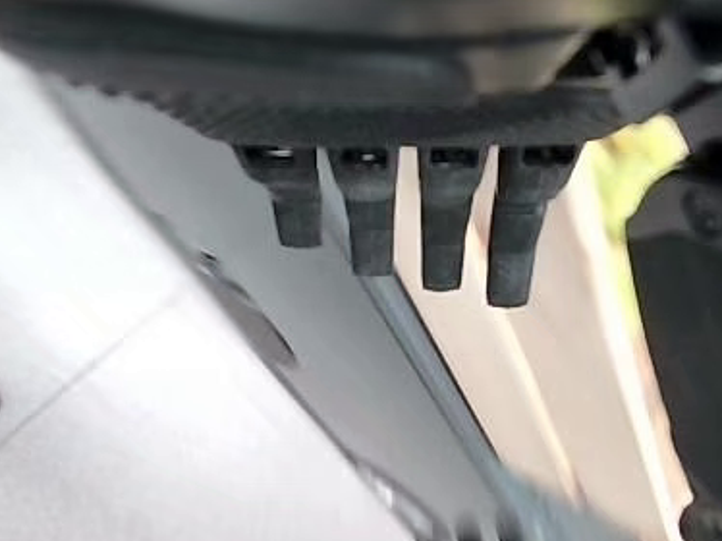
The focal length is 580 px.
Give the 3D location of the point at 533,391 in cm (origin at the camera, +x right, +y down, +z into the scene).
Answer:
(9.6, 6.6, 31.5)

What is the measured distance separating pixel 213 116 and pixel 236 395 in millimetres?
676

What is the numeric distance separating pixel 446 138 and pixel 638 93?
24 millimetres

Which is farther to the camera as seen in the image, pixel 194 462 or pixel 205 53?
pixel 194 462

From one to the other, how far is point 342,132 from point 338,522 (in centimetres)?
85.6

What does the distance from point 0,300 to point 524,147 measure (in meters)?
0.606

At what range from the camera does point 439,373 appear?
0.375m

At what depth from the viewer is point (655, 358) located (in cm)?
8.5

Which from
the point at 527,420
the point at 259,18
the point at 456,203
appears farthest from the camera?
the point at 527,420

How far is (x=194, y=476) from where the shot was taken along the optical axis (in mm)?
694

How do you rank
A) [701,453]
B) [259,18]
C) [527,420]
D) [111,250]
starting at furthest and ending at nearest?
1. [111,250]
2. [527,420]
3. [701,453]
4. [259,18]

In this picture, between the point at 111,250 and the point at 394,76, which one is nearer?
the point at 394,76

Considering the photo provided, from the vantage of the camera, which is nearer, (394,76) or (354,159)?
(394,76)

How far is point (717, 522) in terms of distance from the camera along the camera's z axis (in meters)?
0.087

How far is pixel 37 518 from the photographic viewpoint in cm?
60.7

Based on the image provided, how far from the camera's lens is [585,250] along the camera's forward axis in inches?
8.62

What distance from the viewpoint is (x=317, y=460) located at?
80.3cm

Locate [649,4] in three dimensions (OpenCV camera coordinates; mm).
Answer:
(24, -22, 50)

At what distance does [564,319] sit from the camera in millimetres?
253

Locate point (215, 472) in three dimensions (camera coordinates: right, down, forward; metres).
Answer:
(-0.175, 0.244, 0.709)

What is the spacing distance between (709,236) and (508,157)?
0.038 metres

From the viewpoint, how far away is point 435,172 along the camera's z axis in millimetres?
105
